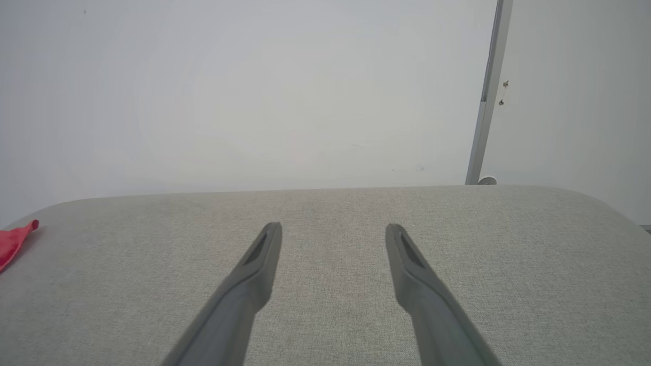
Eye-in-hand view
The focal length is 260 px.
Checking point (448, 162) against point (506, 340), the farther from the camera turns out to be point (448, 162).
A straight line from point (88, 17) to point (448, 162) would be 78.5 centimeters long.
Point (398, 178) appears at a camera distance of 61.7 centimeters.
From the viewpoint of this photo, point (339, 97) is 54.1 centimeters away.
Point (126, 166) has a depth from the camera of 65.0 centimeters.
